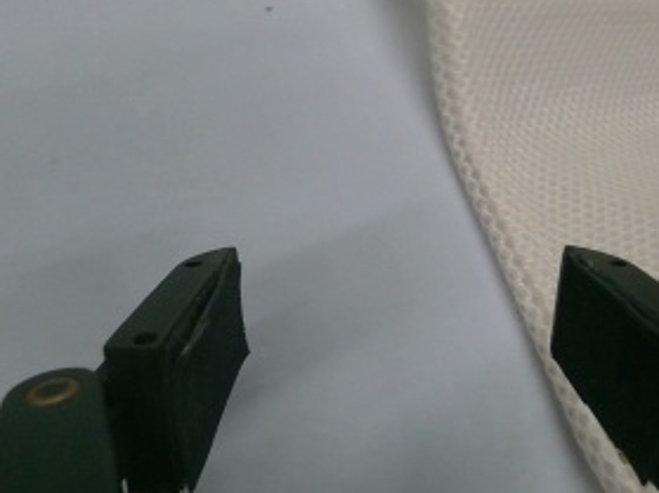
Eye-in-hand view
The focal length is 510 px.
> What distance separates the spot at column 8, row 281 from the camera? Answer in centimetres.
12.5
> Which object lies further away from the lens, the pale blue table cover at column 86, row 121 or the spot at column 431, row 86?
spot at column 431, row 86
> Which is farther away in this picture, the spot at column 348, row 130 or the spot at column 166, row 185?
spot at column 348, row 130
